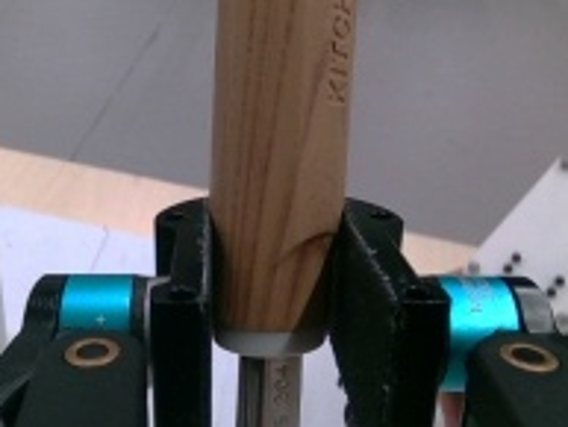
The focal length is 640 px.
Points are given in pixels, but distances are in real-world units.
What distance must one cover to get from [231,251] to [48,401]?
0.149 ft

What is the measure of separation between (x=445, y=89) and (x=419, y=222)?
2.597ft

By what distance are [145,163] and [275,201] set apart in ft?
5.248

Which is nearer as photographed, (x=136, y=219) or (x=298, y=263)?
(x=298, y=263)

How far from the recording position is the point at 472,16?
9.540ft

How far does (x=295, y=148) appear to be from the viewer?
95 mm

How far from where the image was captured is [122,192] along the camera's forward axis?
1.978ft

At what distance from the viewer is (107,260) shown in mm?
511

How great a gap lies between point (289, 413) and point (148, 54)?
2.097 metres

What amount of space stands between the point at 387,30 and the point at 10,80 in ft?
4.866

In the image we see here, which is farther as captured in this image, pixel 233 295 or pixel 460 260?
pixel 460 260

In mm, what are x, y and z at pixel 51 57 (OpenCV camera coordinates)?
(-732, -491, 1945)

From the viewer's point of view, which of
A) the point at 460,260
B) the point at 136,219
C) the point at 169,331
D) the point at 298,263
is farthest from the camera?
the point at 460,260

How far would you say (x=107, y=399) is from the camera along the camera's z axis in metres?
0.062

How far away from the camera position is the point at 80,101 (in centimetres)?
179.5

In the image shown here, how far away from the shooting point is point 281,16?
0.091 m

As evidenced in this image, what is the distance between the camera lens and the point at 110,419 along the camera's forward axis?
2.33 inches

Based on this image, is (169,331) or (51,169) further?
(51,169)

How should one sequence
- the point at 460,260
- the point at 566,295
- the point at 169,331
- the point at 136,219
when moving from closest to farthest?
the point at 169,331
the point at 566,295
the point at 136,219
the point at 460,260

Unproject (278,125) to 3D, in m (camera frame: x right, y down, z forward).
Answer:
(-0.001, -0.013, 0.094)

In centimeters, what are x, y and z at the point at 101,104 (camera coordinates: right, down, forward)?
(-53.0, -31.5, 180.8)

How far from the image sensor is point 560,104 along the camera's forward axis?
7.891ft

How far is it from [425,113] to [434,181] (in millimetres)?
371
